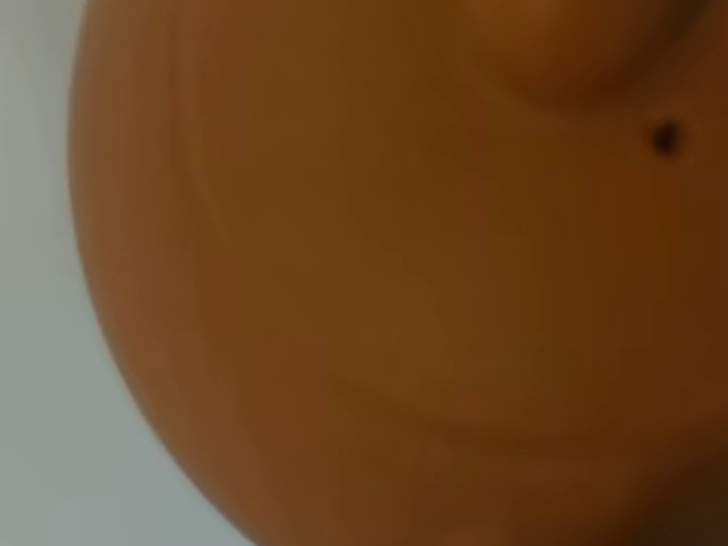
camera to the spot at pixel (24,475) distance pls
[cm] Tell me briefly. Depth: 45.7 cm.
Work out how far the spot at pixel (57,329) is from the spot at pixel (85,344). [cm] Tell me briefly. Best guess: 0.9 cm.
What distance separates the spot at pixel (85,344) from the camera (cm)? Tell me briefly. About 46.1 cm.
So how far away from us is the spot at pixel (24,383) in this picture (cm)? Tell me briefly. I'd estimate 45.6 cm.
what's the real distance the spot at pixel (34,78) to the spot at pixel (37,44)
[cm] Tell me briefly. Close to 0.9 cm.
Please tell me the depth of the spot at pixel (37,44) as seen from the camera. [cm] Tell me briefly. I'd estimate 45.2 cm.
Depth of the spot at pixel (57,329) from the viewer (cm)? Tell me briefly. About 45.8 cm from the camera.
